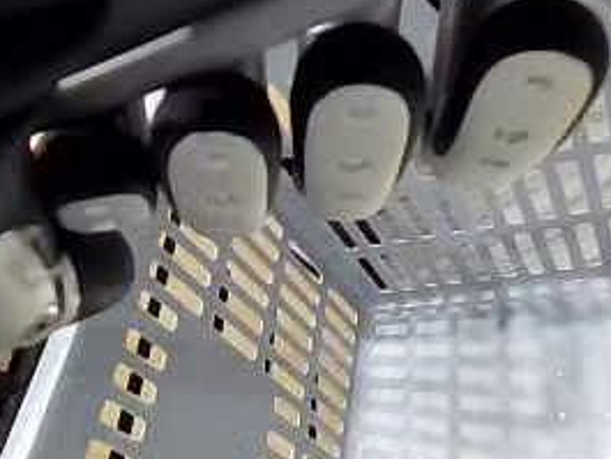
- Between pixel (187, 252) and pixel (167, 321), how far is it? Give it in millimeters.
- 33 millimetres
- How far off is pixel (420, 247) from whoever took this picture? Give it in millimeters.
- 370 millimetres
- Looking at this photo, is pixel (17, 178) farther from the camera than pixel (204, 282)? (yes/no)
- no
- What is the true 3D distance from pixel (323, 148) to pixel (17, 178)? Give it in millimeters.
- 40 millimetres
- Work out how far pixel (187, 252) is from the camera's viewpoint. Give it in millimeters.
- 294 millimetres
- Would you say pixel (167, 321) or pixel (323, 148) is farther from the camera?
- pixel (167, 321)
